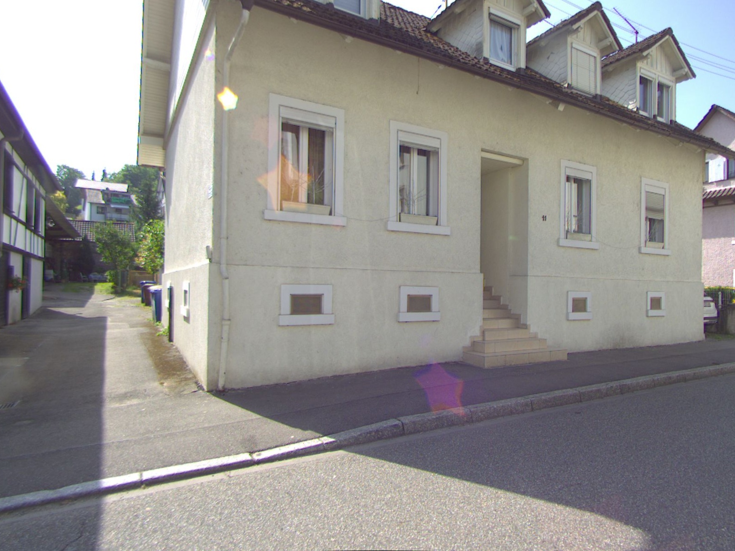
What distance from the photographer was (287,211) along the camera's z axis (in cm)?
681

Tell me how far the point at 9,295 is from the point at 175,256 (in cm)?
778

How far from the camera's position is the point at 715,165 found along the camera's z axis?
21.0 meters

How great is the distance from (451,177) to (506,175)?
2036 millimetres

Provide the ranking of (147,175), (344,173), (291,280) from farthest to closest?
(147,175) → (344,173) → (291,280)

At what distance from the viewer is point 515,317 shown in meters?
9.37

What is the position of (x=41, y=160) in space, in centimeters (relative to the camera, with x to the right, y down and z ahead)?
(-1069, -365, 1520)

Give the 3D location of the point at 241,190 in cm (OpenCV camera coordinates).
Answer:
(-179, -117, 653)

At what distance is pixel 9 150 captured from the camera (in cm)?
1315

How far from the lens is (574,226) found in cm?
1059

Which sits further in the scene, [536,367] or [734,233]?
[734,233]

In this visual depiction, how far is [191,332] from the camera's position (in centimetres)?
722

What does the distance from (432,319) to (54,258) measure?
1779 inches

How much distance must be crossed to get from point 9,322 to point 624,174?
1671 cm

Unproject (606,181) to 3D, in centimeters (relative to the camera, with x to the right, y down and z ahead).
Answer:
(571, -215, 1063)

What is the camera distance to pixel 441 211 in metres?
8.28

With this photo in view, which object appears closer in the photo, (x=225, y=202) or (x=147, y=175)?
(x=225, y=202)

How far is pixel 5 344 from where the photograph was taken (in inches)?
371

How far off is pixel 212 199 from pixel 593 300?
8484mm

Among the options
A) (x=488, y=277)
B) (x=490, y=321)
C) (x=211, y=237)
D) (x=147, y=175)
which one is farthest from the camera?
(x=147, y=175)

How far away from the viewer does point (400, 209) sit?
8.68m

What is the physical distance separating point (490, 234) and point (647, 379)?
4.11m

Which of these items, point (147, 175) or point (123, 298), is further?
point (147, 175)
